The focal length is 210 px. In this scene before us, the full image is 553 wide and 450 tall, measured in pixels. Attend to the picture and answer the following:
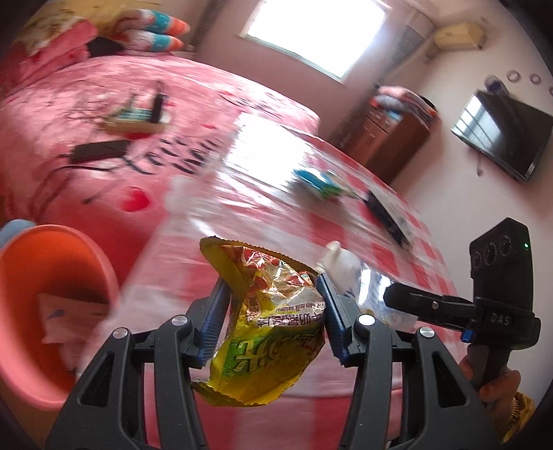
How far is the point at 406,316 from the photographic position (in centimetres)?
12.6

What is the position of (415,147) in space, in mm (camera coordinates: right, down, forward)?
(1161, -638, 1361)

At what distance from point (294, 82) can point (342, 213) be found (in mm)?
2546

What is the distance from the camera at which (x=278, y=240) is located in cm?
22.0

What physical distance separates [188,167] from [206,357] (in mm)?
380

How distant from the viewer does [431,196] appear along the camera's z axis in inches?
42.75

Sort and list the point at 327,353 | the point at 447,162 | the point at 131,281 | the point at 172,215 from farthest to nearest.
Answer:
the point at 447,162
the point at 172,215
the point at 327,353
the point at 131,281

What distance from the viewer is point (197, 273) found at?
0.154 m

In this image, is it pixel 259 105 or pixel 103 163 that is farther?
pixel 259 105

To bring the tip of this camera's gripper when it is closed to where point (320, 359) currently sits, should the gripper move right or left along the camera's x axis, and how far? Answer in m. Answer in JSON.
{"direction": "right", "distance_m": 0.039}

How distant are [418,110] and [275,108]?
1.189 m

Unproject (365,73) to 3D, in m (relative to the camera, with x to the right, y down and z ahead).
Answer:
(1.112, -1.832, 1.886)

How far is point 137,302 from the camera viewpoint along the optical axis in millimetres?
118

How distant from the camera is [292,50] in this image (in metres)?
1.980

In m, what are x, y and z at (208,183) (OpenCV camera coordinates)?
(-0.075, -0.049, 0.234)

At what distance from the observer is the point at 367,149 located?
5.424ft

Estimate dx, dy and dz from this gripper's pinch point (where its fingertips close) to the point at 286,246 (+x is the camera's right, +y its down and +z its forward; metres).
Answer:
(0.013, -0.014, 0.088)

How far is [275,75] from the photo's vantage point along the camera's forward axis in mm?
2143

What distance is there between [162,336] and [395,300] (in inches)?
5.54

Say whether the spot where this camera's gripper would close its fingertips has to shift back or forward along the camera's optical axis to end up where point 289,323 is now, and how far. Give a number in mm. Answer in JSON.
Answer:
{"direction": "back", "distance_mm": 50}

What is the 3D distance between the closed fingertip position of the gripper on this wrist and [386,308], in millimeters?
88

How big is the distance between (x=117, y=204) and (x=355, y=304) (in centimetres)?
31.3

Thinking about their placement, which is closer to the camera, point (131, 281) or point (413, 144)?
point (131, 281)

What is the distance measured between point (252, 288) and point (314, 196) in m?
0.244

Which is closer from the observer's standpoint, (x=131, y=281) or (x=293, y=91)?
(x=131, y=281)

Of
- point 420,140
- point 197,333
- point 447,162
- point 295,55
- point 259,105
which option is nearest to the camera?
point 197,333

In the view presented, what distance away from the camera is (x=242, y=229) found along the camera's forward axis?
0.683 feet
